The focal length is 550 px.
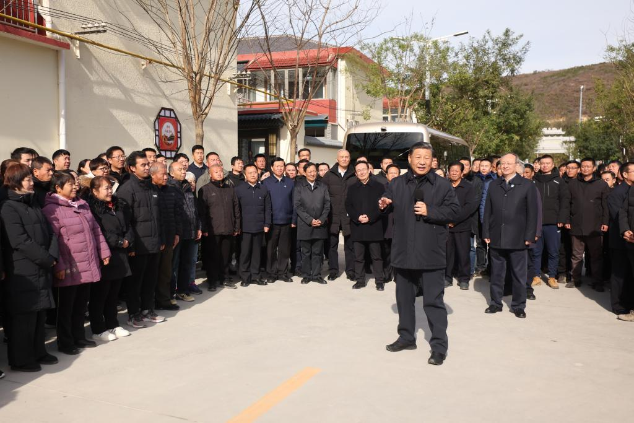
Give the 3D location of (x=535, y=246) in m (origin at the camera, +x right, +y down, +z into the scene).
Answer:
(3.45, 0.56, 8.64)

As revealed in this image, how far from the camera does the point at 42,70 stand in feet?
35.7

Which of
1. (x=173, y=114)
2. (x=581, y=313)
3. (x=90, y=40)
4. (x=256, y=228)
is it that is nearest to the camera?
(x=581, y=313)

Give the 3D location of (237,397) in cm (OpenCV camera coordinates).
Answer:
(-62, 144, 426)

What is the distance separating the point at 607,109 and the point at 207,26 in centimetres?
1699

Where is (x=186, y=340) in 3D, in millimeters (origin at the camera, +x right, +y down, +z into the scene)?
(-1381, 1358, 5785)

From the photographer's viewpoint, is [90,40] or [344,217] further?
[90,40]

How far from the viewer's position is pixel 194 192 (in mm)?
8109

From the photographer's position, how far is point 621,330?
6.30 m

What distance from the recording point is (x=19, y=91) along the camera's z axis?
10.4 metres

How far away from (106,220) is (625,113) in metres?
18.9

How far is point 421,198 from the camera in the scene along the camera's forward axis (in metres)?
5.18

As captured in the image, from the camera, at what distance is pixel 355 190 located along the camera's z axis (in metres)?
8.99

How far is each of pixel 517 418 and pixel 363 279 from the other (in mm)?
4945

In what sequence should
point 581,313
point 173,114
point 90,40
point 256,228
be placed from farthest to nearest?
point 173,114 > point 90,40 > point 256,228 > point 581,313

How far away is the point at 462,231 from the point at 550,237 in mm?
1474

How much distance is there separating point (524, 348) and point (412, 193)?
6.45 ft

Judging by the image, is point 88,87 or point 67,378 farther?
point 88,87

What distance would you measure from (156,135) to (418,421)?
12.1m

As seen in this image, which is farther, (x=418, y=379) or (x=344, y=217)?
(x=344, y=217)

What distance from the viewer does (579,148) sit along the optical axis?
47.5 metres

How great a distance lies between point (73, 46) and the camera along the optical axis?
456 inches

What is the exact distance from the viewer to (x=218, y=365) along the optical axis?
16.4 ft
